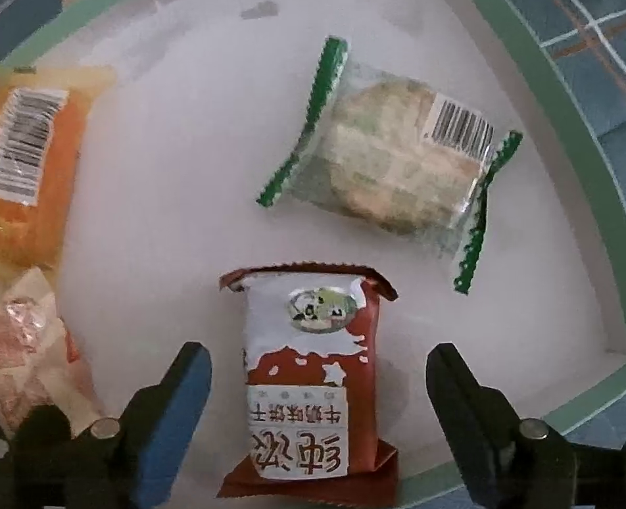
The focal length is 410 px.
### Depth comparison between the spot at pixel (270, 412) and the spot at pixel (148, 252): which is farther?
the spot at pixel (148, 252)

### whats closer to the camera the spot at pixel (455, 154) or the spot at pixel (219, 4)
the spot at pixel (455, 154)

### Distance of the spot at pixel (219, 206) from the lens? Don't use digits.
fifteen centimetres

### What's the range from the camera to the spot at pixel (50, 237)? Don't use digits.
fourteen centimetres

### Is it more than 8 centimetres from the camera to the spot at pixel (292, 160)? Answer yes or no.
yes

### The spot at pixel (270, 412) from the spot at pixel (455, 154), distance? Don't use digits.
ten centimetres

